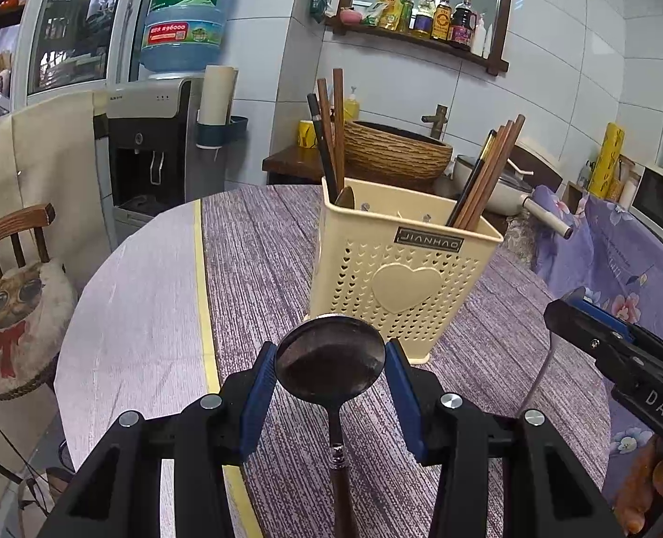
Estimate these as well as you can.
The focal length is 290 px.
Prompt: Range to the point at x=220, y=232?
Response: 41.1 cm

Prompt: Give me the depth of the point at x=392, y=188.
Response: 24.0 cm

Prompt: With the point at x=404, y=391 as zero, what's the depth of the point at x=413, y=169?
Response: 72.7 cm

Prompt: how far away is the point at x=450, y=386 from the camera in this shot
Response: 26.0 cm

Prompt: Tell me the distance from the camera to the point at x=247, y=421.
Response: 7.5 cm

Prompt: Please report the distance between the lens and the point at x=219, y=280.
Response: 33.3 cm

Prompt: how far is it the point at x=247, y=421 to the point at x=404, y=391
Response: 5.1 cm

